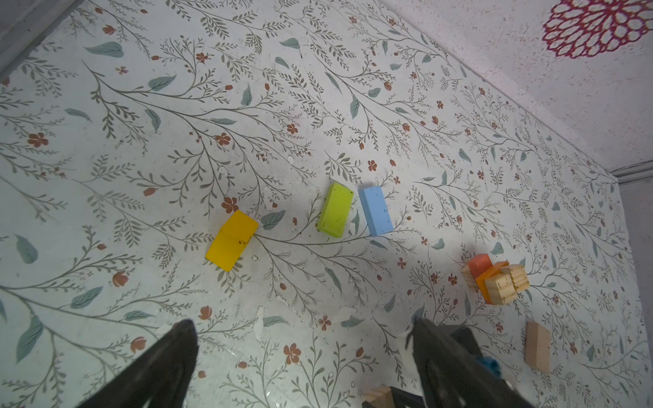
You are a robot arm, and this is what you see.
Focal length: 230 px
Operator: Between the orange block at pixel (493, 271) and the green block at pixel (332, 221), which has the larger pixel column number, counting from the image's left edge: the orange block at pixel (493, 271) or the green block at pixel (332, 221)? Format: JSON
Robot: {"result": "the orange block"}
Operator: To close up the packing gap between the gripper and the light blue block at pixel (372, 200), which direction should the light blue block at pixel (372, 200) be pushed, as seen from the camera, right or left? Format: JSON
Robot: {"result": "left"}
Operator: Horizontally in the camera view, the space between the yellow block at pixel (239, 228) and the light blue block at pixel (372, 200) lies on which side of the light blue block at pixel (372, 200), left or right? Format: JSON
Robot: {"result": "left"}
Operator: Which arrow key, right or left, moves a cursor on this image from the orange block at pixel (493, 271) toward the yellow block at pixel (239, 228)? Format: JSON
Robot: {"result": "left"}
